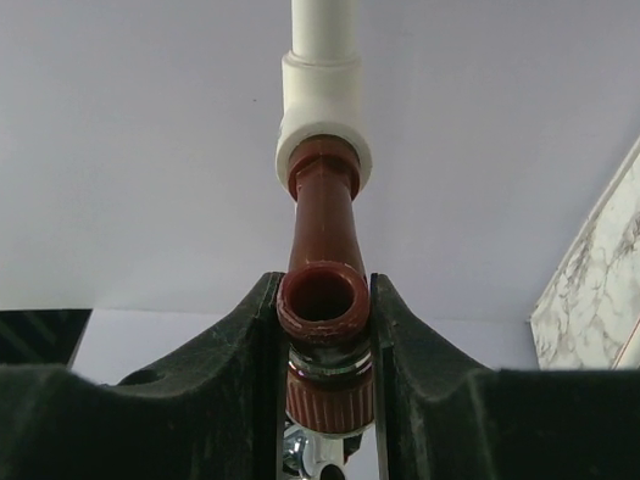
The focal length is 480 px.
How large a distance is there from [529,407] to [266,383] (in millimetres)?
87

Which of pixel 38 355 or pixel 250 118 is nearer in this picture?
pixel 250 118

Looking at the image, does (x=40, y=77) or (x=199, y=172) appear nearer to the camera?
(x=40, y=77)

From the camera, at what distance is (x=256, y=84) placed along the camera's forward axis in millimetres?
565

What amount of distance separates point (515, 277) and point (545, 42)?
0.48m

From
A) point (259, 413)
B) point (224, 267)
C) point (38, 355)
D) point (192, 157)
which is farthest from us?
point (38, 355)

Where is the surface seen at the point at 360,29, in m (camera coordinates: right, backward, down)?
(0.044, -0.507, -0.228)

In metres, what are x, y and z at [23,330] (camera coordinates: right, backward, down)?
(-1.467, -2.454, 0.449)

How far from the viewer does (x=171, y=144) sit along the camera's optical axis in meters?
0.65

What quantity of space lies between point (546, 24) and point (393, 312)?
50.3cm

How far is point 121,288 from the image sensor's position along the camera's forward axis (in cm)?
97.0

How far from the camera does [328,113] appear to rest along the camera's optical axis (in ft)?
0.57

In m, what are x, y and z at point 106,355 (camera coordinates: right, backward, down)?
(-0.425, -0.982, 0.229)

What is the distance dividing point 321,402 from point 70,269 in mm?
921

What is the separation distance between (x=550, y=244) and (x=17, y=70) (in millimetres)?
802

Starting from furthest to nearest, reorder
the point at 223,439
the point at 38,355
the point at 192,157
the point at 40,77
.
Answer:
the point at 38,355 > the point at 192,157 > the point at 40,77 > the point at 223,439

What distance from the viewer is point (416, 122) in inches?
23.72

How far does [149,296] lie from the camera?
39.06 inches

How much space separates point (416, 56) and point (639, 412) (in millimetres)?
550

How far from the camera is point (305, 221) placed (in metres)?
0.14

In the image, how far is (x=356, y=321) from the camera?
0.12m

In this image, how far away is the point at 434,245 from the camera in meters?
0.81

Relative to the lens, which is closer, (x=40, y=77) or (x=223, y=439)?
(x=223, y=439)
